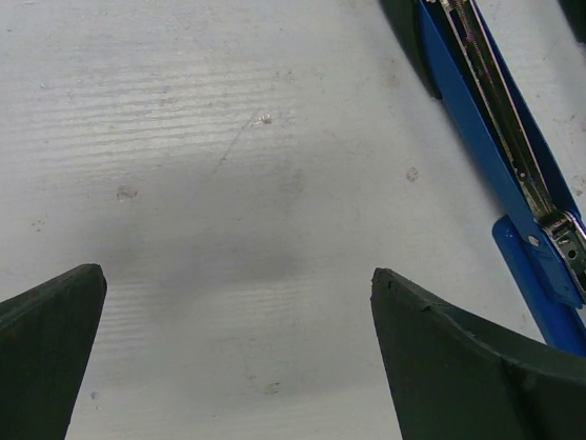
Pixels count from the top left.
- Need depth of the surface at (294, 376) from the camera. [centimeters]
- 23.1 cm
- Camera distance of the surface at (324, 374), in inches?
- 9.2 in
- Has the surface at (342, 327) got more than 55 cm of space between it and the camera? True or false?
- false
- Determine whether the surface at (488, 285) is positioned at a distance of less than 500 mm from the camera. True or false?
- true
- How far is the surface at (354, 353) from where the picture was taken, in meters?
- 0.237 m
